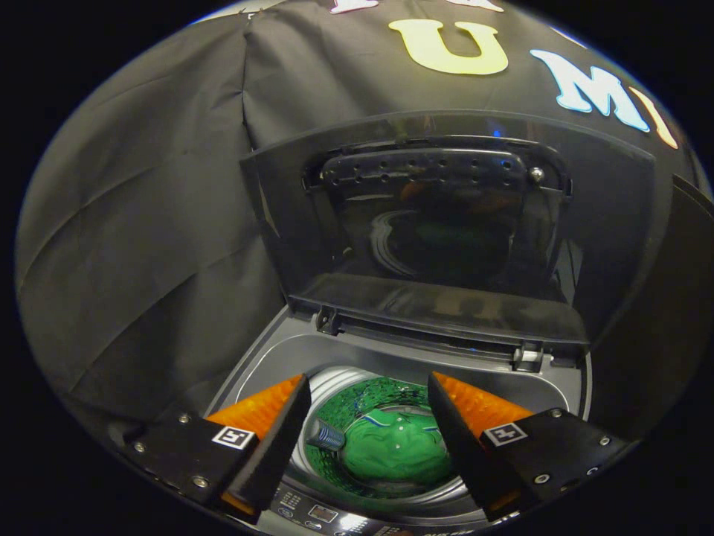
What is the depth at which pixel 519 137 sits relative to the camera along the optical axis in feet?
0.349

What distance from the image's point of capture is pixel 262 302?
2.370ft

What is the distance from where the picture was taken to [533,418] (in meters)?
0.060

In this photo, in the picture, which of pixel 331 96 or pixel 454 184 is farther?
pixel 331 96

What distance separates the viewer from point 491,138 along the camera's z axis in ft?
0.382

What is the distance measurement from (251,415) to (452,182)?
0.658 feet

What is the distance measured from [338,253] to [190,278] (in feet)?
1.696

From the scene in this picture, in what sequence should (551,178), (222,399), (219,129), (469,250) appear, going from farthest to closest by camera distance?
1. (219,129)
2. (222,399)
3. (469,250)
4. (551,178)

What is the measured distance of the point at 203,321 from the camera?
1.922ft

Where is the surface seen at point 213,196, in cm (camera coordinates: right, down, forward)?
(-37.7, -21.5, 53.2)

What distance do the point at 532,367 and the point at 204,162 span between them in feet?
2.545

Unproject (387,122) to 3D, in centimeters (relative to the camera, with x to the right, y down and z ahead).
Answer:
(1.9, -11.5, 13.8)

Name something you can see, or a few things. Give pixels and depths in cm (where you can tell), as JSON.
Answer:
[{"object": "washing machine", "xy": [261, 350], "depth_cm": 27.5}, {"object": "short ribbed grey-blue cylinder", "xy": [325, 436]}, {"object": "drum", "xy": [336, 387]}]

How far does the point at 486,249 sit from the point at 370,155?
0.409ft

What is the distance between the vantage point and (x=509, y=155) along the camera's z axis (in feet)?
0.390

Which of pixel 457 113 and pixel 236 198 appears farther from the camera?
pixel 236 198

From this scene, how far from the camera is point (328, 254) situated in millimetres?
260

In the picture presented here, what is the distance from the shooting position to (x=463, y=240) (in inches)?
7.22
